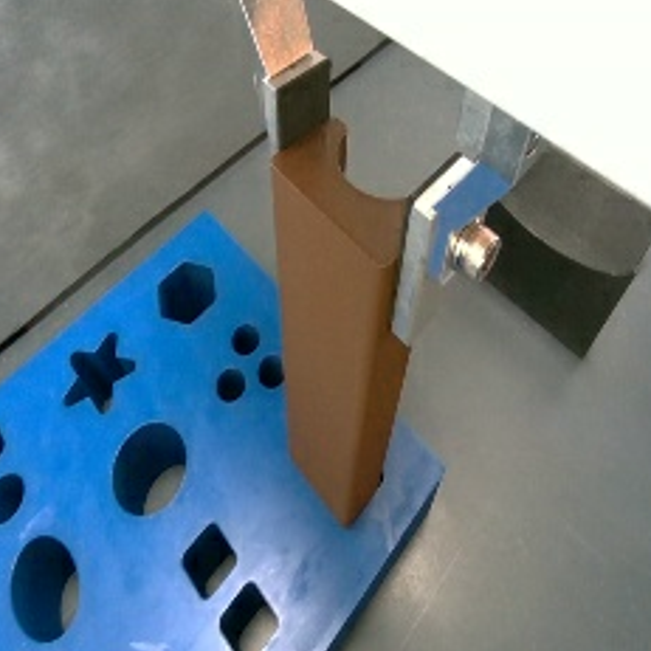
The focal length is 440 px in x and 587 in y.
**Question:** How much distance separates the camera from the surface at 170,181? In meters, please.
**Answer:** Around 0.407 m.

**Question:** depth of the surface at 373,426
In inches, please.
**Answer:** Roughly 6.9 in from the viewpoint.

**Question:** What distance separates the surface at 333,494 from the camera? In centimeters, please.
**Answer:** Roughly 22.0 cm.

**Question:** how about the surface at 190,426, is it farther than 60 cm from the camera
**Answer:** no

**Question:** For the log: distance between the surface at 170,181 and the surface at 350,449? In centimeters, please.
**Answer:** Straight line: 30.6 cm.

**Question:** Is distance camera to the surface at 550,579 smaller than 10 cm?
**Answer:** no

